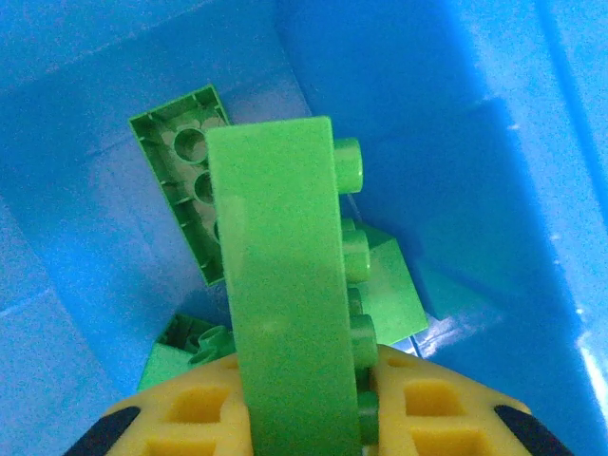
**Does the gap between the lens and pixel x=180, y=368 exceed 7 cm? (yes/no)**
yes

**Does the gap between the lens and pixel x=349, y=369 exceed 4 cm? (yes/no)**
yes

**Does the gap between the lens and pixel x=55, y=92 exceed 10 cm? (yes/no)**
yes

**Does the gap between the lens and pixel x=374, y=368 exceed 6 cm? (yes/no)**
yes

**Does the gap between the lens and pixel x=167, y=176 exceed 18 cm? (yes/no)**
no

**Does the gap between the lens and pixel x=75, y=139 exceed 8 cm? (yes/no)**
yes

